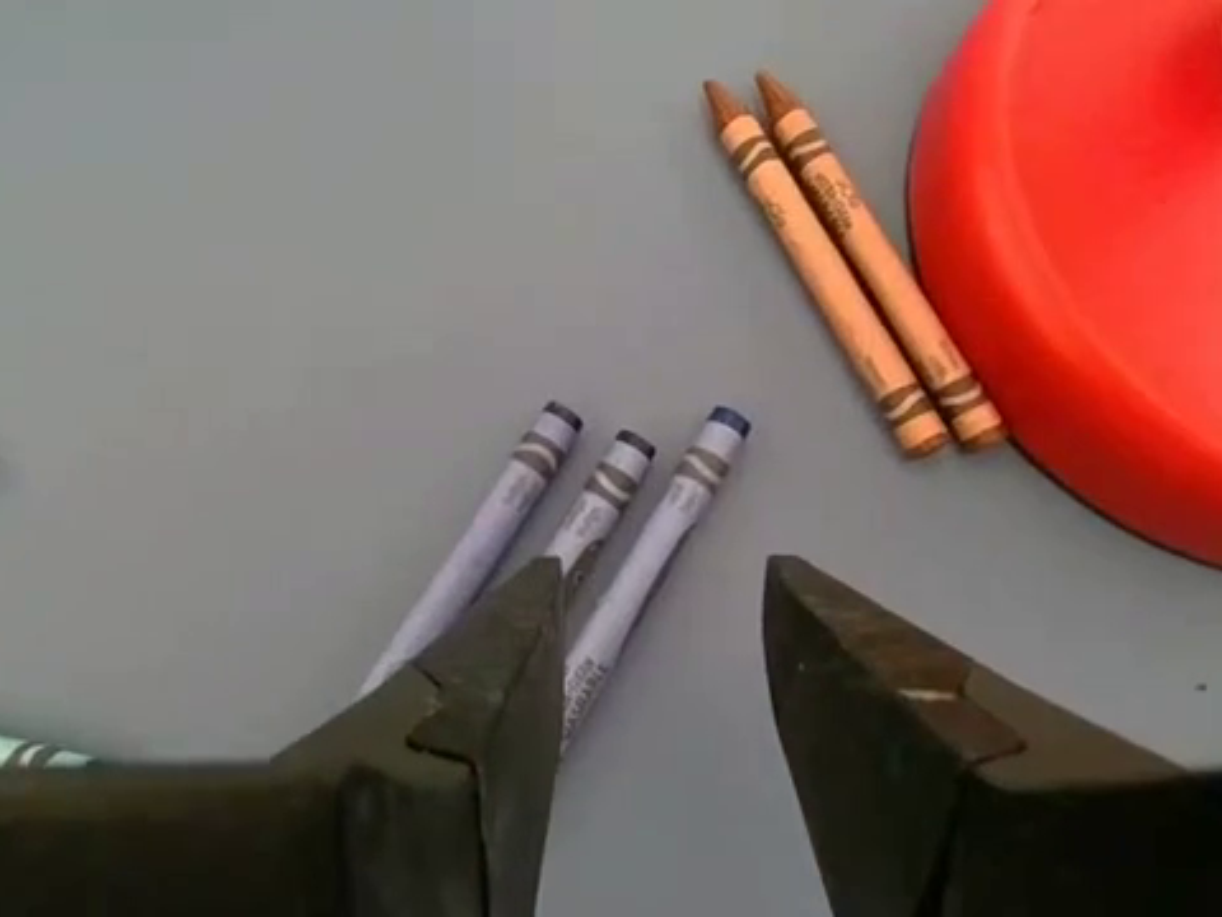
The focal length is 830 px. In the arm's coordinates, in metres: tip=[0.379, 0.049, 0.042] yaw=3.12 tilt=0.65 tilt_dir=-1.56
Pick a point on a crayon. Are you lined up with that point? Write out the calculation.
Crayon: pixel (966, 408)
Going straight down, the gripper lands at: (659, 633)
Gap right in the picture ~ 0.059 m
Gap up in the picture ~ 0.042 m
Picture right, in the arm's axes = (cos(yaw), sin(yaw)) = (cos(3.12), sin(3.12)) = (-1.000, 0.022)
Picture up, in the arm's axes = (-sin(yaw), cos(yaw)) = (-0.022, -1.000)
Move = gap right * picture right + gap up * picture up = 0.059 * (-1.000, 0.022) + 0.042 * (-0.022, -1.000) = (-0.060, -0.041) m
Target = tip + move = (0.379, 0.049) + (-0.060, -0.041) = (0.319, 0.008) m
Length of the move = sqrt((-0.060)**2 + (-0.041)**2) = 0.073 m
Lined up (within 0.02 m)? 0.073 >= 0.02, so no
